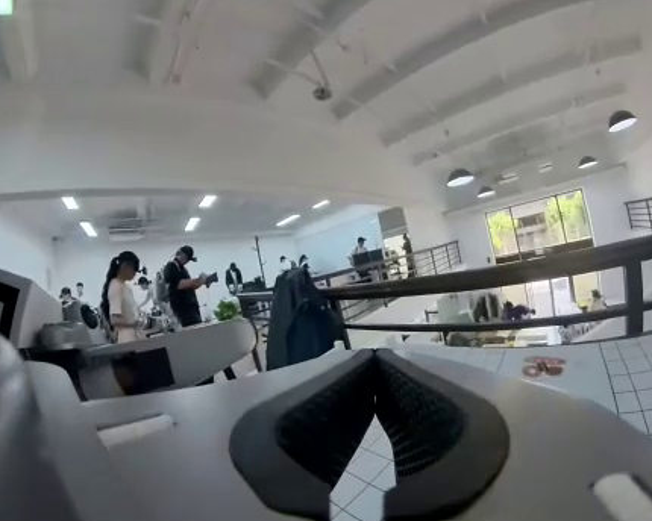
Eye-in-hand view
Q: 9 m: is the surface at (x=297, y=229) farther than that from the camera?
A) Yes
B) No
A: B
